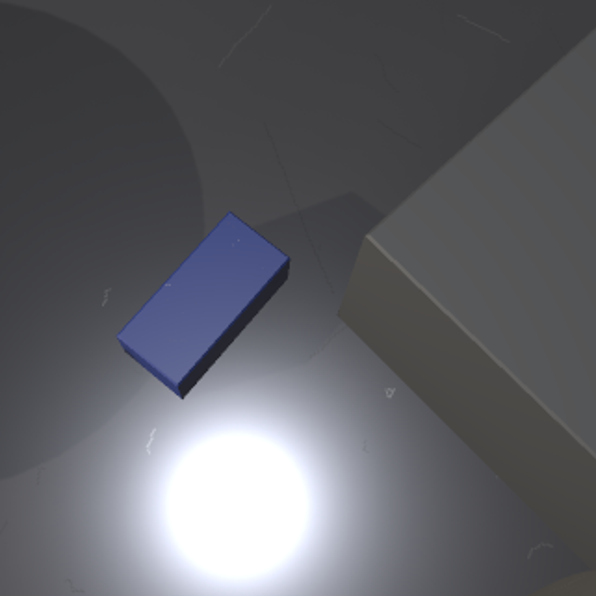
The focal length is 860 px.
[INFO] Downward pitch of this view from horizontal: 72 degrees
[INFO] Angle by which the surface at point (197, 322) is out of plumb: 90 degrees
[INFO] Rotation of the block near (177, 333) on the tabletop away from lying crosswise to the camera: 51 degrees
